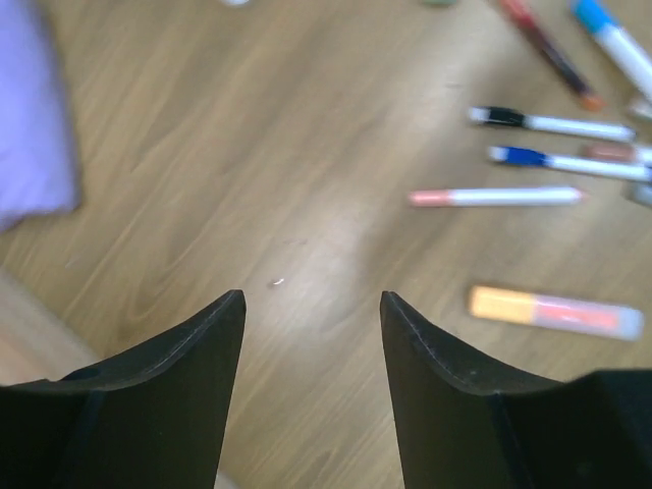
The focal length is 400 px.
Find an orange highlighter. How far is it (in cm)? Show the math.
Pixel: (499, 305)
Edge pixels: (553, 328), (558, 298)
Size in the image = sqrt((558 - 553)**2 + (328 - 298)**2) = 30 px
Physical size ~ 2.2 cm
Depth = focal length * physical size / size in the image = 400 * 2.2 / 30 = 29.3 cm
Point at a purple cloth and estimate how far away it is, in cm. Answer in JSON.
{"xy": [37, 145], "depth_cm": 33.5}
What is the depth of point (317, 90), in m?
0.319
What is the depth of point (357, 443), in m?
0.337
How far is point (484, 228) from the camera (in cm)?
30.5
